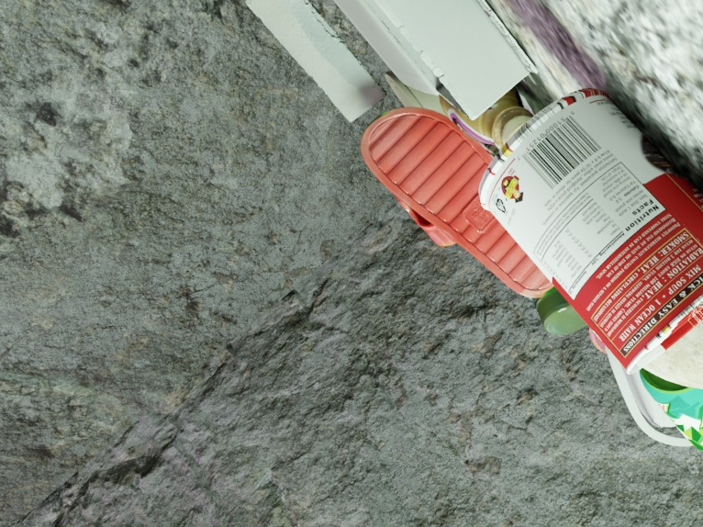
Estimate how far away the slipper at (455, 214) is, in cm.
85.7
